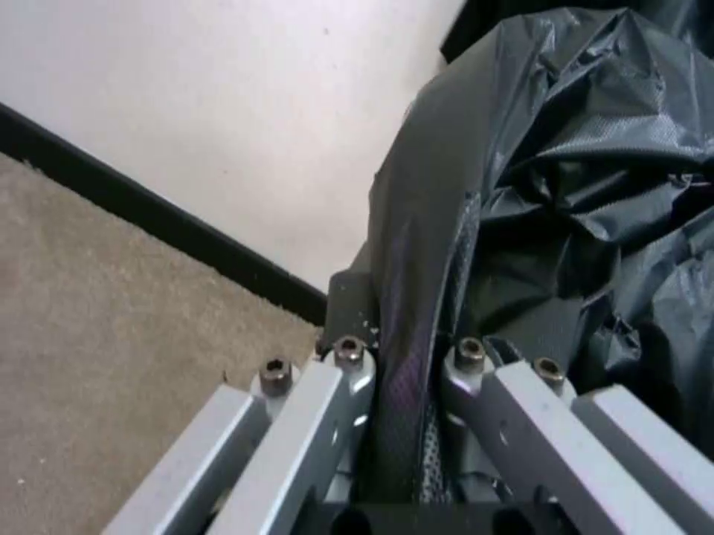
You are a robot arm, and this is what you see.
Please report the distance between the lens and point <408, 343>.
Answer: 0.099 metres
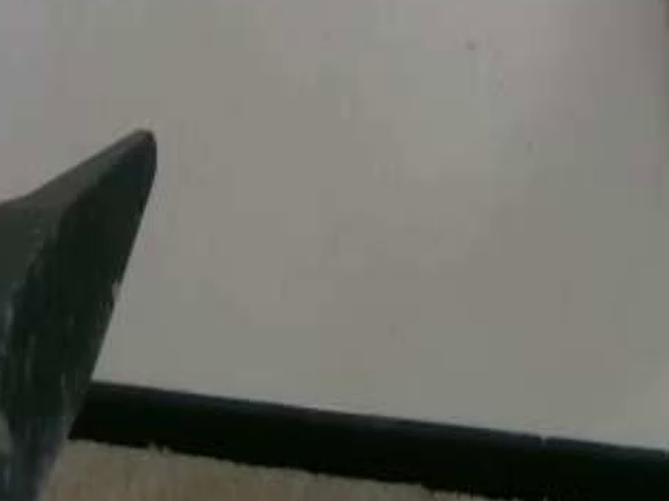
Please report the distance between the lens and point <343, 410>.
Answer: 0.667 metres
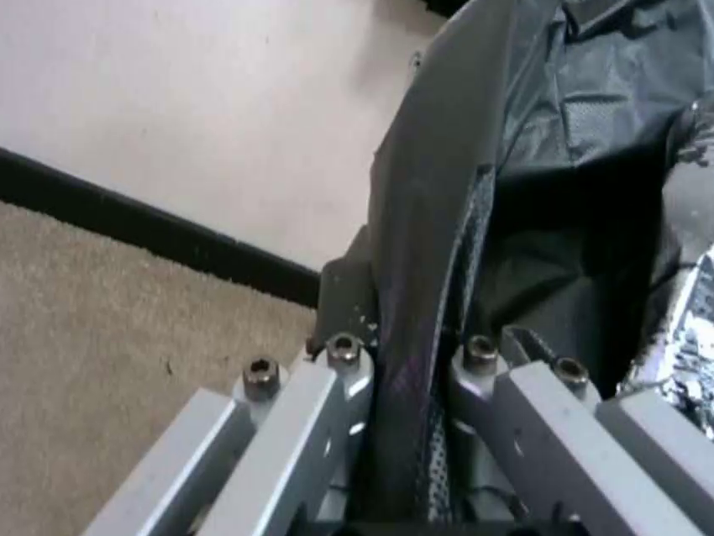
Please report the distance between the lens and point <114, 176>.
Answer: 0.505 metres
